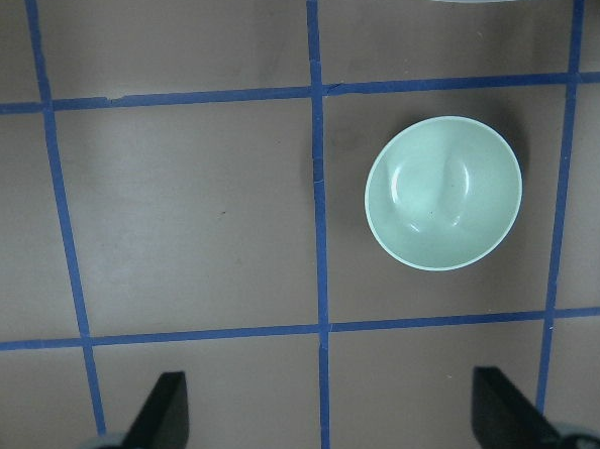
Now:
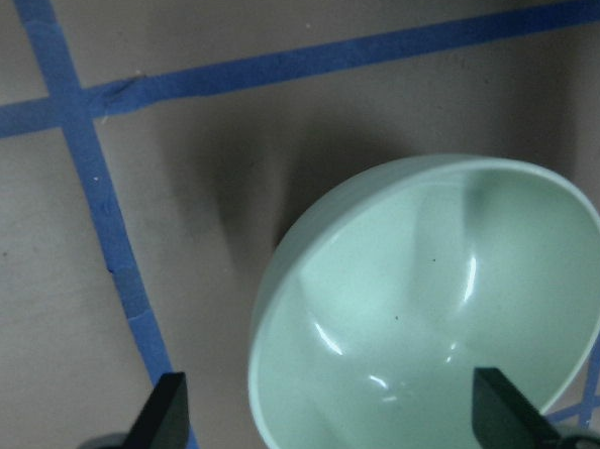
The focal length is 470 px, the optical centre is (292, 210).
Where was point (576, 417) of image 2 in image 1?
[542, 321]
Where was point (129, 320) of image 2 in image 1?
[314, 182]
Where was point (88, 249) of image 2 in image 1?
[307, 147]
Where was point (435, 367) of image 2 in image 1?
[448, 236]
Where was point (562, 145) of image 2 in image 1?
[521, 140]
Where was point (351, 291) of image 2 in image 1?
[410, 191]
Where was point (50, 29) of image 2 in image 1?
[317, 63]
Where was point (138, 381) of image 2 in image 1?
[310, 215]
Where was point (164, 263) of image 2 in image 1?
[333, 160]
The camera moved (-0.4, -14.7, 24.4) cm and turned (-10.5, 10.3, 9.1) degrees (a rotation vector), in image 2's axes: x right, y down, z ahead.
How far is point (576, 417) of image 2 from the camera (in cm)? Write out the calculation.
Same point in image 1: (542, 321)
Lens distortion: small
With the camera's turn undone = (542, 321) rotated by (10.5, -10.3, -9.1) degrees = (445, 198)
Shift in y = 198 - 417 = -219 px
Pixels from centre = 198 - 210 = -12 px
Depth = (focal length * move down - pixels from centre * move ahead) / shift = (470 * (-14.7) - (-12) * 24.4) / (-219) = (-6909 - (-292.8)) / (-219) = -6616.2 / (-219) = 30.2 cm
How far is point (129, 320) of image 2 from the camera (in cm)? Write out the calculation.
Same point in image 1: (314, 182)
Lens distortion: small
With the camera's turn undone = (314, 182) rotated by (10.5, -10.3, -9.1) degrees = (217, 97)
Shift in y = 97 - 320 = -223 px
Pixels from centre = 97 - 210 = -113 px
Depth = (focal length * move down - pixels from centre * move ahead) / shift = (470 * (-14.7) - (-113) * 24.4) / (-223) = (-6909 - (-2757.2)) / (-223) = -4151.8 / (-223) = 18.6 cm
